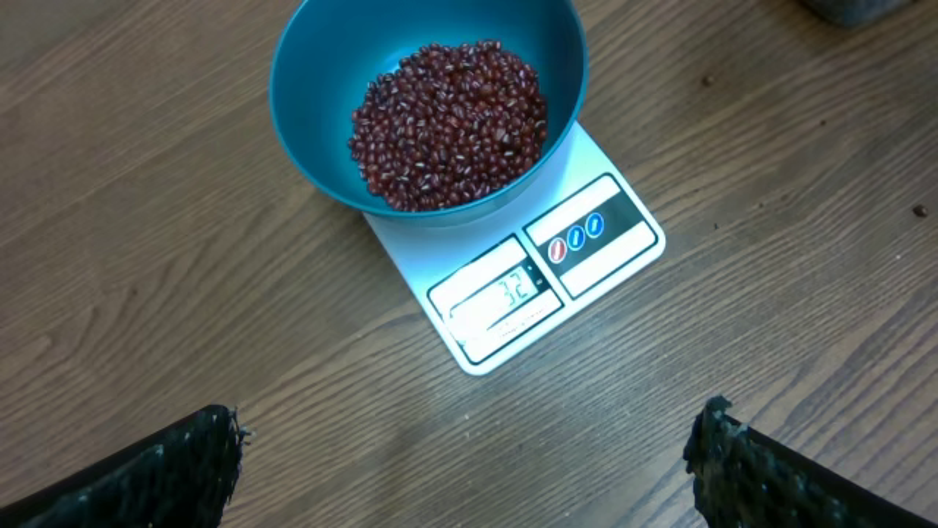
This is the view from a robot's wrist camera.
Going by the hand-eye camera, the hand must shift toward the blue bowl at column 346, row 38 up.
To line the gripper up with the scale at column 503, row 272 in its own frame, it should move 2.1 cm to the right and 6.3 cm down.
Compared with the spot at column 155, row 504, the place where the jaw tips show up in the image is higher.
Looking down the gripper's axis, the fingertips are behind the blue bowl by 25.4 cm.
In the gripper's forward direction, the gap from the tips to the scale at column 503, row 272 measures 19.6 cm.
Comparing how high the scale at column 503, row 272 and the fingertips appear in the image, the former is higher.
